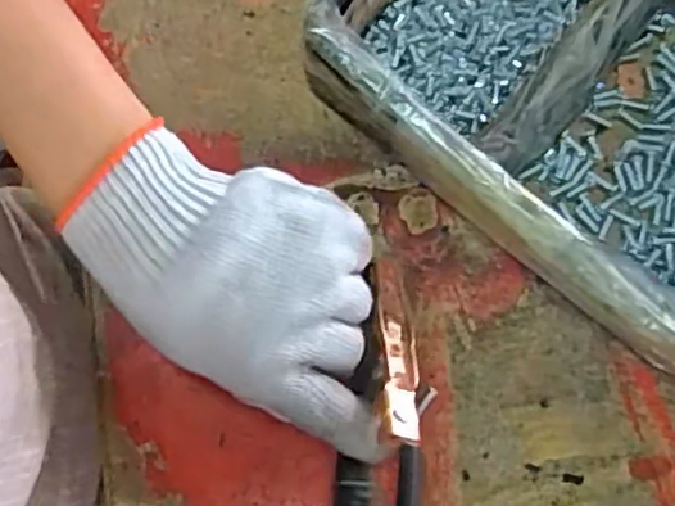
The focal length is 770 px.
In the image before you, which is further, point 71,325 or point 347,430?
point 71,325

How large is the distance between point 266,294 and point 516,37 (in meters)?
0.21

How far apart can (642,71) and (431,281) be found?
0.535 ft

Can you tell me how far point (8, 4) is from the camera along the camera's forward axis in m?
0.29

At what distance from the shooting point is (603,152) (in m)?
0.40

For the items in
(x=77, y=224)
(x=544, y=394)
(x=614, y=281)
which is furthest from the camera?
(x=544, y=394)

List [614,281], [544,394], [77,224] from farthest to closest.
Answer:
[544,394], [614,281], [77,224]

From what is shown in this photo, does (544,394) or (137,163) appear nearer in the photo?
(137,163)

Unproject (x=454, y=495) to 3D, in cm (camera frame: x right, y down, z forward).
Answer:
(5.4, 11.2, 36.6)

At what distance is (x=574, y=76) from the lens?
14.79 inches

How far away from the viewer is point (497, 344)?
38.4cm

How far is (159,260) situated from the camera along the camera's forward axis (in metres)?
0.30

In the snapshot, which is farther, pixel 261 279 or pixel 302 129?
pixel 302 129

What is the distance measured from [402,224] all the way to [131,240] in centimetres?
15.2

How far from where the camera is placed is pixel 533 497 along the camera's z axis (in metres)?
0.37

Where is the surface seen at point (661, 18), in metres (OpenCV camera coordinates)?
(0.175, -0.127, 0.416)

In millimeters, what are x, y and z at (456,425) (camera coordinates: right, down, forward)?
(56, 82, 375)

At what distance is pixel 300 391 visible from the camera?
1.025 ft

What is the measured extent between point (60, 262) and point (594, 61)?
0.29 meters

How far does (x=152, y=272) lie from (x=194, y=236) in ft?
0.07

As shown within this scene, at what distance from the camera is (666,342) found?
34.0 cm

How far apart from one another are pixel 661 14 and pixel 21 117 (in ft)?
1.09

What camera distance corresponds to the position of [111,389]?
37.3cm
